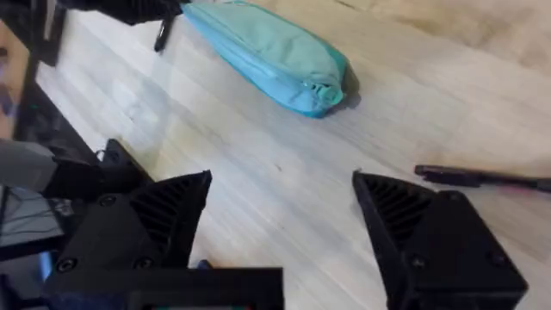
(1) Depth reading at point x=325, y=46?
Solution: About 0.343 metres.
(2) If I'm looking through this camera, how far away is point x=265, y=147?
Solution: About 0.424 metres.
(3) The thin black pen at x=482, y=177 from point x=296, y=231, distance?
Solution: About 0.211 metres.
